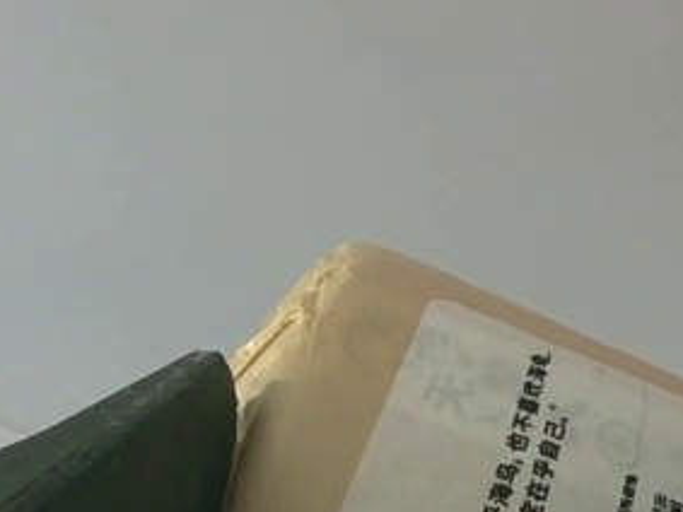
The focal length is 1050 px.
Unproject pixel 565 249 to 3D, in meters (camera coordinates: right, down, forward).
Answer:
(0.108, -0.003, 0.495)

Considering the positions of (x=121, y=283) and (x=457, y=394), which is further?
(x=121, y=283)

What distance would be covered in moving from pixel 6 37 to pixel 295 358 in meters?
0.404

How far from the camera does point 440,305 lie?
0.536 feet

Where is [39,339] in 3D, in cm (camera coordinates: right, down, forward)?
(-19.7, 5.6, 75.5)

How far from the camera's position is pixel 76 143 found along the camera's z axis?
562mm

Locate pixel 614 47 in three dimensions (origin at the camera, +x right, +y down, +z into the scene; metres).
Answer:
(0.105, -0.081, 0.392)

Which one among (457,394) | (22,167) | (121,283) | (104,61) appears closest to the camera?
(457,394)

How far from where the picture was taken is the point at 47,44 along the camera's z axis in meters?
0.509

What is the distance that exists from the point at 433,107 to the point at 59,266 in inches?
12.05

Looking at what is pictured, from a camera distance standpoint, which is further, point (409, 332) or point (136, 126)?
point (136, 126)

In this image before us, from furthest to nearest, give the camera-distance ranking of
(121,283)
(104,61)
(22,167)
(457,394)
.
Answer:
(121,283), (22,167), (104,61), (457,394)

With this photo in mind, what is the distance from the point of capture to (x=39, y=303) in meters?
0.715

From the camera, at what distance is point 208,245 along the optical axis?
1.947ft

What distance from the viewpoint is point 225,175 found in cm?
53.9

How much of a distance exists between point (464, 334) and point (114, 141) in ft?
1.361

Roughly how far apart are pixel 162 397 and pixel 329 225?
0.416 meters

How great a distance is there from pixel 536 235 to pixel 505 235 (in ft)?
0.052

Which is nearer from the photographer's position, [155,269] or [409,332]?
[409,332]

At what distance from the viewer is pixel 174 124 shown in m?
0.521

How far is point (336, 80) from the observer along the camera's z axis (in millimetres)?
460

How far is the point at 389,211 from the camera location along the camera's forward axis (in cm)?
51.7

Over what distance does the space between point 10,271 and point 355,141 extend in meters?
0.298
